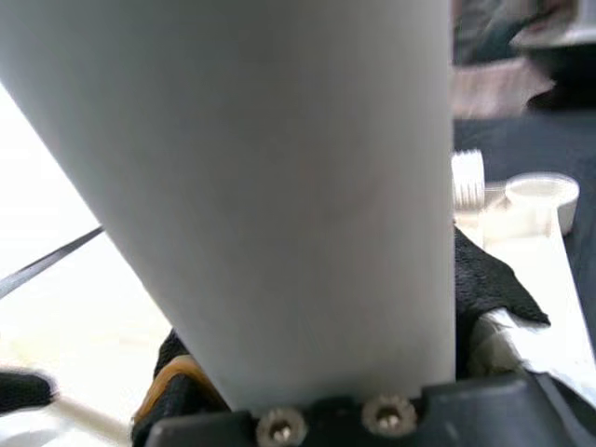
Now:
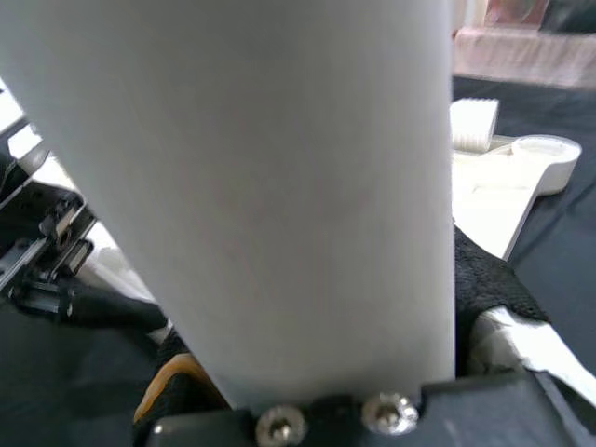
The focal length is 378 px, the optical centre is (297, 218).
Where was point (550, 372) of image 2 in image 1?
on the gripper
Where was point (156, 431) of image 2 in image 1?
on the gripper
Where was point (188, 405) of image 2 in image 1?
on the gripper
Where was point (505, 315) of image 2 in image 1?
moved
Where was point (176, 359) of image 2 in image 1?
on the gripper
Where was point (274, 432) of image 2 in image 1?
on the gripper
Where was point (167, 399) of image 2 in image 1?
on the gripper
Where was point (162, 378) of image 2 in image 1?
on the gripper
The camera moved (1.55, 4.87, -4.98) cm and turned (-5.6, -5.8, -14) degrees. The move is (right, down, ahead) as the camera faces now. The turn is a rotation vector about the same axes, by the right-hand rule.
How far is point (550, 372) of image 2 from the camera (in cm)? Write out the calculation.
Match in image 1: it moves with the camera, so can't triangulate
Estimated depth ≈ 6.3 cm
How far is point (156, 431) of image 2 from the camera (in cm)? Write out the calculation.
Match in image 1: it moves with the camera, so can't triangulate
Estimated depth ≈ 5.9 cm
